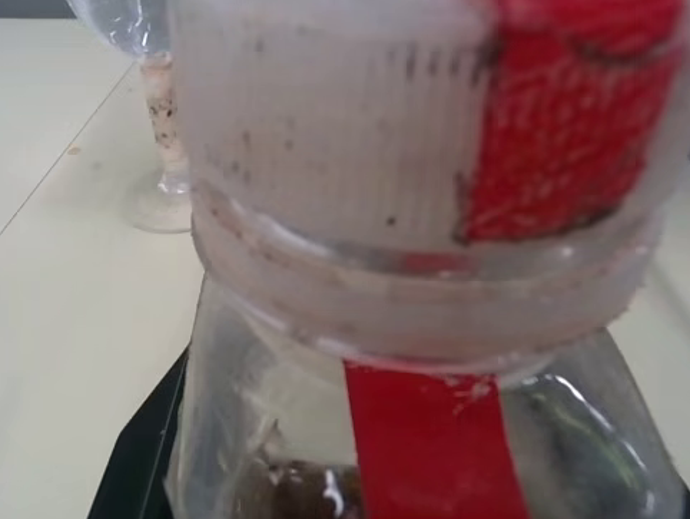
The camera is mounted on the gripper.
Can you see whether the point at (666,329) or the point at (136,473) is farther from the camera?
the point at (666,329)
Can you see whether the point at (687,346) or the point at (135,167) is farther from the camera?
the point at (135,167)
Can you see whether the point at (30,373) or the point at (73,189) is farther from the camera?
the point at (73,189)
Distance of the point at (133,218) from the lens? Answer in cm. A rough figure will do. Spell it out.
thirty centimetres
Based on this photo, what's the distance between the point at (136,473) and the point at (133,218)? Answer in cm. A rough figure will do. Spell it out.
twenty-six centimetres
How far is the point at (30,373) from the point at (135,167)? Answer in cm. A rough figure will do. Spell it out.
sixteen centimetres
